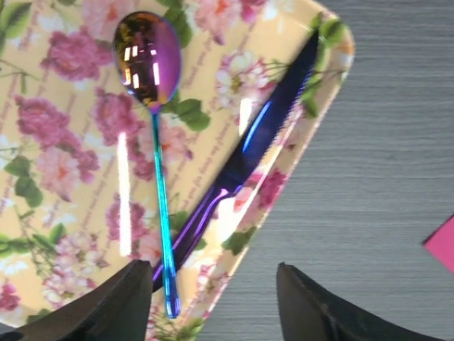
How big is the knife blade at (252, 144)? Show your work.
Actual size ≈ 17.4 cm
Edge pixels: (175, 261), (318, 48)
Apparent size = √((318 − 175)² + (261 − 48)²) = 257 px
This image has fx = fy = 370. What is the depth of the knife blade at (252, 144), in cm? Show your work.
Distance = focal length × actual size / apparent size = 370 × 17.4 / 257 = 25.1 cm
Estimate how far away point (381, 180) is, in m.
0.263
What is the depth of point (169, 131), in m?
0.242
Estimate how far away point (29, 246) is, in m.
0.272
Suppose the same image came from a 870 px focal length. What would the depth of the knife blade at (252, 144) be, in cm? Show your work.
Distance = focal length × actual size / apparent size = 870 × 17.4 / 257 = 58.9 cm
